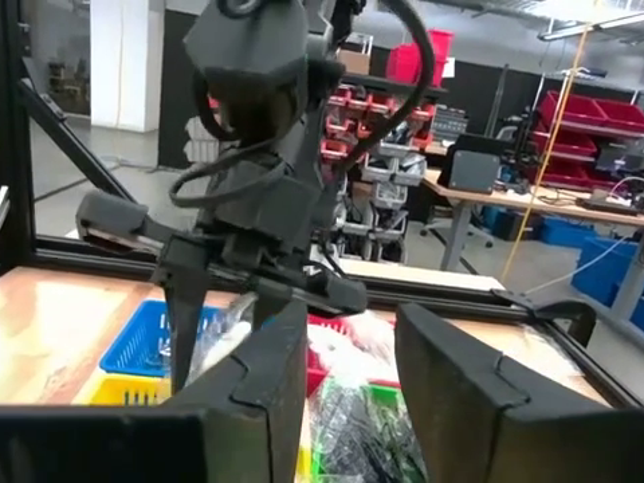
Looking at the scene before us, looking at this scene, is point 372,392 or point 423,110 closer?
point 372,392

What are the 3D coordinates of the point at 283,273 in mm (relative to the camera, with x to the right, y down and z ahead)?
(-24, 19, 264)

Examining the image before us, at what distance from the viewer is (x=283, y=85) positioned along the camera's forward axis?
225 millimetres

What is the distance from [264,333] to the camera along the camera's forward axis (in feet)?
0.28

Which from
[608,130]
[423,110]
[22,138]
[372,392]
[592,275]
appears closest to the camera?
[372,392]

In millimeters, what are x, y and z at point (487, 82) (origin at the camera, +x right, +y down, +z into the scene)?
(1647, -1585, 4349)

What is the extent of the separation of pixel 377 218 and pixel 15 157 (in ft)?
6.06

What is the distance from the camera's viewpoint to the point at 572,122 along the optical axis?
4278 millimetres

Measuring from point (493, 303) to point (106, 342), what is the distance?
0.53 m

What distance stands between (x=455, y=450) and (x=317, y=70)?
23.7 centimetres

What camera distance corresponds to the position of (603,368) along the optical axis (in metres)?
0.52

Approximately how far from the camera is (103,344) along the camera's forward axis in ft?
1.41

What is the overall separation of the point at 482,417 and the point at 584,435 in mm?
20

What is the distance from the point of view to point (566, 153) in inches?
169.49

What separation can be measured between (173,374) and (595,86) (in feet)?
18.05

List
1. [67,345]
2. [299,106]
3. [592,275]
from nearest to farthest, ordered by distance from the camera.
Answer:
1. [299,106]
2. [67,345]
3. [592,275]

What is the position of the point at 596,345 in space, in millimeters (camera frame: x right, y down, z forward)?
(1549, 588, 2471)

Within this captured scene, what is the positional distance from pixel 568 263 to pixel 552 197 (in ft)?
5.34

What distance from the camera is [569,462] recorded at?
4.6 centimetres

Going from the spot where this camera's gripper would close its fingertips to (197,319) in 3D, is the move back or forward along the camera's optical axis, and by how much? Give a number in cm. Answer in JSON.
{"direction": "forward", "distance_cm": 13.8}

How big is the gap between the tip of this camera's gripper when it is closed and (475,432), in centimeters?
4.8

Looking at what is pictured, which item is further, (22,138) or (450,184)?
(450,184)

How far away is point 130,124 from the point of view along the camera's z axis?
466.0 centimetres

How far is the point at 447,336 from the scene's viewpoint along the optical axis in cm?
8.3

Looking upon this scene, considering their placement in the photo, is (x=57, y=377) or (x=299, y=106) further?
(x=57, y=377)

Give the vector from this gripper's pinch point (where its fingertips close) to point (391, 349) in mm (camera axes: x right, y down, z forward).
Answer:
(55, 77, 277)

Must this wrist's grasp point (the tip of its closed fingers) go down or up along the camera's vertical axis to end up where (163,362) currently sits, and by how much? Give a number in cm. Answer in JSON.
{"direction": "down", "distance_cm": 9.8}
